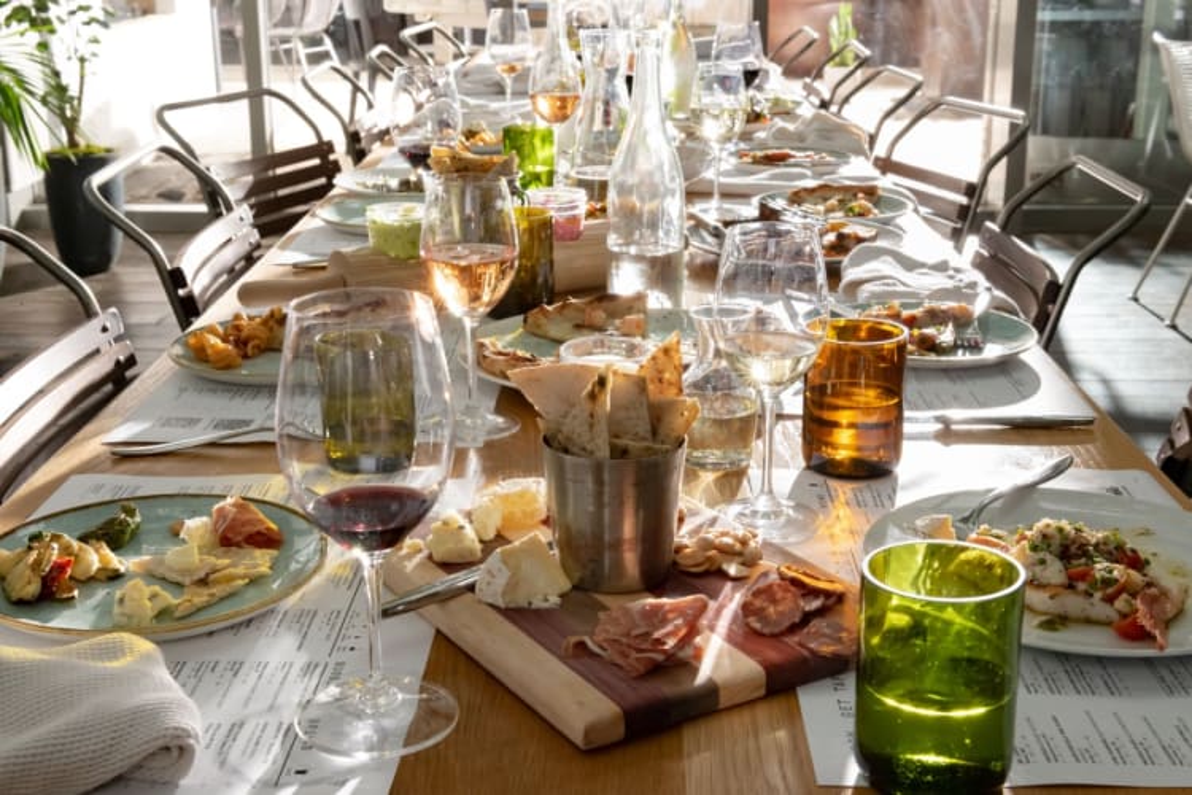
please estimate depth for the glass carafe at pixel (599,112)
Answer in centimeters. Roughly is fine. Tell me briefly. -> About 260cm from the camera.
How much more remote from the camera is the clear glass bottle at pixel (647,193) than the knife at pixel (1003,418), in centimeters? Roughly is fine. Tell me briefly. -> Roughly 34cm farther from the camera.
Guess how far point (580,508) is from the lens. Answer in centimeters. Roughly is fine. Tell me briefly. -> Roughly 154cm.
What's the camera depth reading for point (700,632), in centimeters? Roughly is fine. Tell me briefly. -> Estimated at 151cm.
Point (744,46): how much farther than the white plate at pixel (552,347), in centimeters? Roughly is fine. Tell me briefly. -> Roughly 137cm.
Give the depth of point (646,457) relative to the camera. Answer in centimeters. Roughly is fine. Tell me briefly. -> About 155cm.
